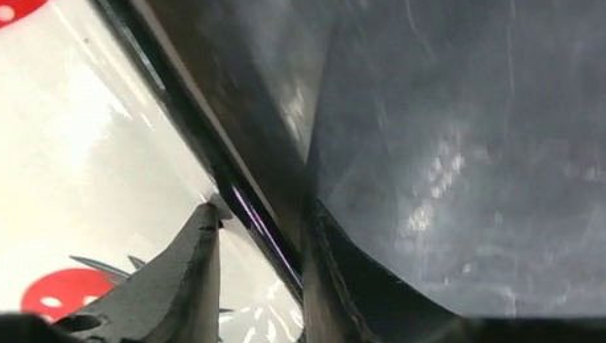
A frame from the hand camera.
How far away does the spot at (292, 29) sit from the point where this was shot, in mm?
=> Roughly 110 mm.
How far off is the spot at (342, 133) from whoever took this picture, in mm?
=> I'd say 131 mm.
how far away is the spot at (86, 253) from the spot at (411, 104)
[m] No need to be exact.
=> Close to 0.11 m.
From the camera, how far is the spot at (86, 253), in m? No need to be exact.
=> It's 0.17 m away.
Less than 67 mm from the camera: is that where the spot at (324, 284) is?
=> Nope.
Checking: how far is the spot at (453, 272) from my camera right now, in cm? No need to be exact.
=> About 17 cm.
